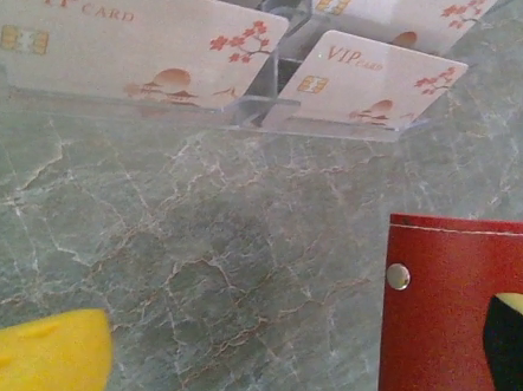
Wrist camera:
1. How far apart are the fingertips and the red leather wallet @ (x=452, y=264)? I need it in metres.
Approx. 0.048 m.
